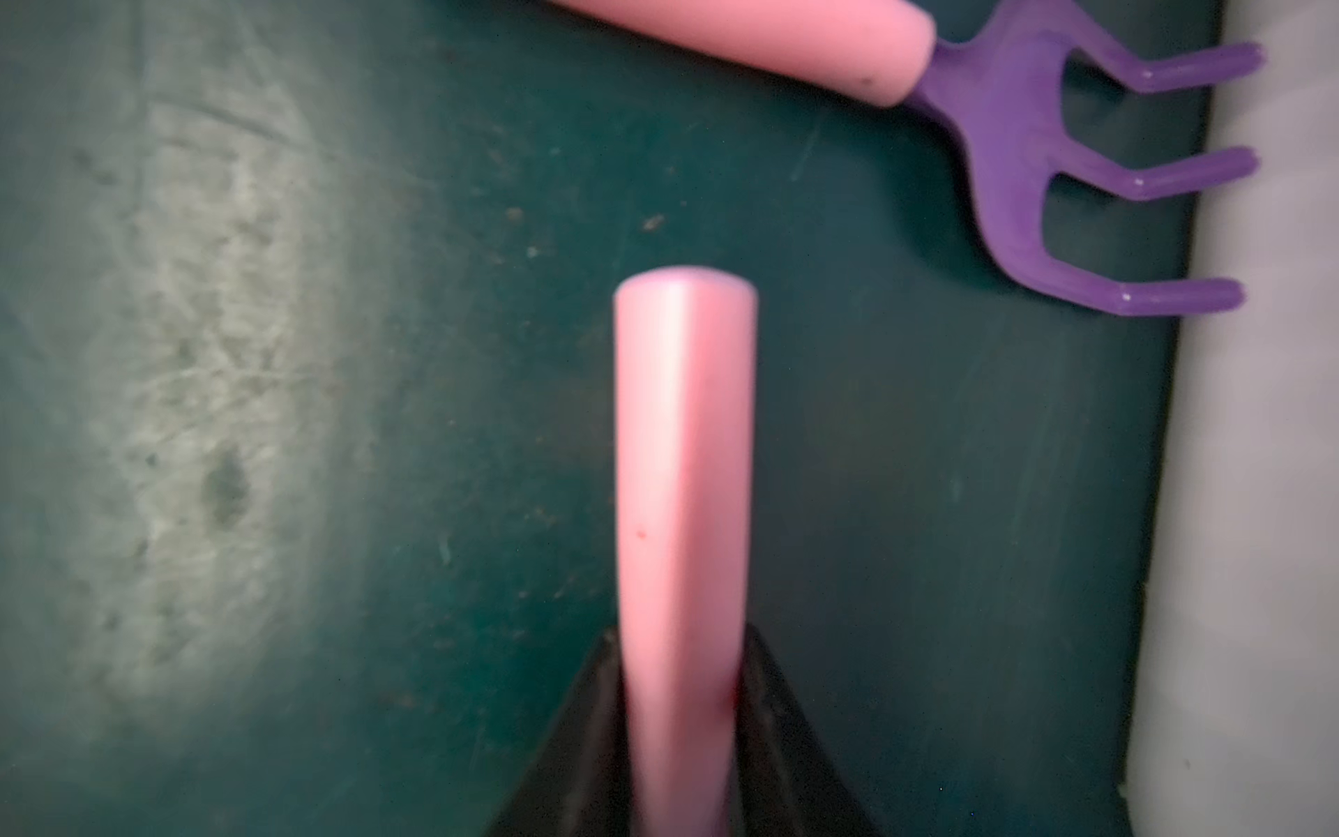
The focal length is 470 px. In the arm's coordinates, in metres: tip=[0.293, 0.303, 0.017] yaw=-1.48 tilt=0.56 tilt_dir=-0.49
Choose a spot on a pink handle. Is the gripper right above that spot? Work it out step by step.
Pink handle: pixel (858, 47)
Spot straight below the gripper: (670, 668)
Gap right in the picture ≈ 0.035 m
Gap up in the picture ≈ 0.118 m
Picture right, in the arm's axes = (cos(yaw), sin(yaw)) = (cos(-1.48), sin(-1.48)) = (0.091, -0.996)
Picture up, in the arm's axes = (-sin(yaw), cos(yaw)) = (0.996, 0.091)
Move = gap right × picture right + gap up × picture up = 0.035 × (0.091, -0.996) + 0.118 × (0.996, 0.091) = (0.121, -0.024) m
Goal = tip + move = (0.293, 0.303) + (0.121, -0.024) = (0.414, 0.279) m
Length of the move = √(0.121² + (-0.024)²) = 0.123 m
Lined up (within 0.02 m)? 0.123 ≥ 0.02, so no
